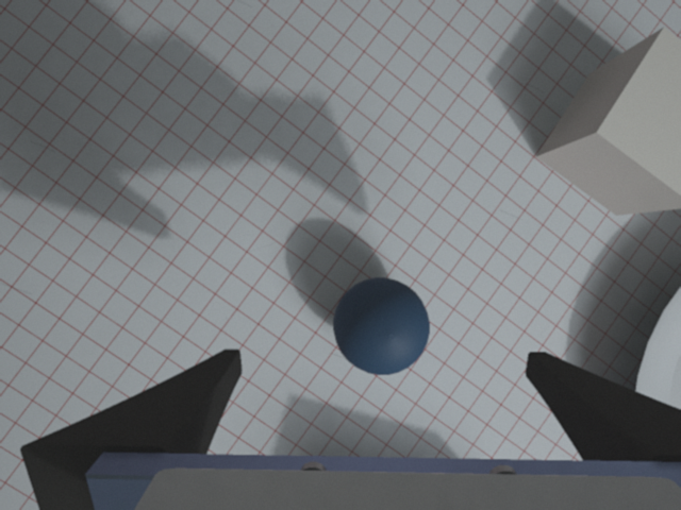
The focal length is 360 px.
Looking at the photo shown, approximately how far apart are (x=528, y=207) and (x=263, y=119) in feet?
0.455

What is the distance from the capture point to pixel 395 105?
174mm

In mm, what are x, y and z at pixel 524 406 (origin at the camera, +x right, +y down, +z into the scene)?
(94, 78, 183)

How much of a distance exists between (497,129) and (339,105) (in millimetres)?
80

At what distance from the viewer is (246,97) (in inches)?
6.61

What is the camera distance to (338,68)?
171mm

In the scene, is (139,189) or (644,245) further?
(644,245)

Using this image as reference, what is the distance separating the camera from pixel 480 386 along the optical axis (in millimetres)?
181

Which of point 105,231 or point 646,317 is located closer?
point 105,231

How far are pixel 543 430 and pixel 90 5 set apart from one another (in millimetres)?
299

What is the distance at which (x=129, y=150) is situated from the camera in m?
0.164

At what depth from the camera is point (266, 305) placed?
0.559 ft

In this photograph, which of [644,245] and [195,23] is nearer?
[195,23]

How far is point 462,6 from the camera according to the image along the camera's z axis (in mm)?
176

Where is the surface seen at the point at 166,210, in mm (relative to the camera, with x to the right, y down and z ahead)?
(-81, -21, 166)

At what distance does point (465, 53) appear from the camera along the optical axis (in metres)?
0.177
